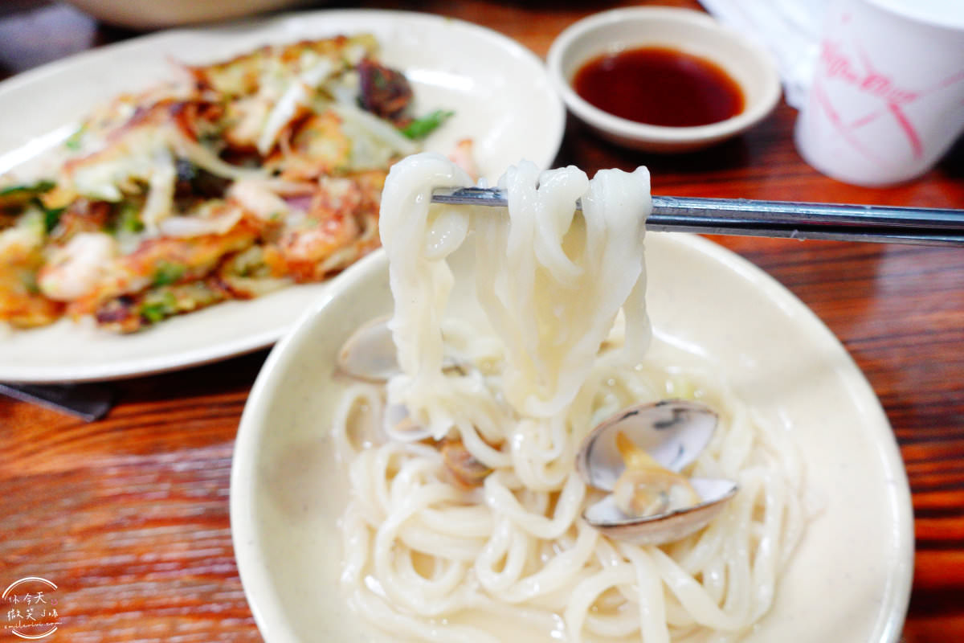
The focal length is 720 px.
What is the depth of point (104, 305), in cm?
24.3
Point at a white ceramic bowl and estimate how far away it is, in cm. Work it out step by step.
Pixel: (673, 38)
Edges: (549, 55), (779, 88)
Size in pixels = √((779 − 549)² + (88 − 55)²) = 232 px
Actual size ≈ 10.1 cm
Depth = focal length × actual size ÷ size in pixels = 720 × 10.1 ÷ 232 = 31.3 cm
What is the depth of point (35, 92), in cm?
31.3
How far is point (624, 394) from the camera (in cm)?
19.9
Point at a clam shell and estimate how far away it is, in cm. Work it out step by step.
Pixel: (665, 521)
Edges: (594, 526), (734, 493)
Size in pixels = √((734 − 594)² + (526 − 493)²) = 144 px
Actual size ≈ 3.4 cm
Depth = focal length × actual size ÷ size in pixels = 720 × 3.4 ÷ 144 = 17.0 cm
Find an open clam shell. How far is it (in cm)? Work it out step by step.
Pixel: (670, 452)
Edges: (620, 539), (685, 400)
Size in pixels = √((685 − 620)² + (539 − 400)²) = 153 px
Actual size ≈ 3.9 cm
Depth = focal length × actual size ÷ size in pixels = 720 × 3.9 ÷ 153 = 18.4 cm
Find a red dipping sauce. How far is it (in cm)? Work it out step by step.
Pixel: (659, 88)
Edges: (573, 78), (742, 97)
Size in pixels = √((742 − 573)² + (97 − 78)²) = 170 px
Actual size ≈ 7.5 cm
Depth = focal length × actual size ÷ size in pixels = 720 × 7.5 ÷ 170 = 31.8 cm
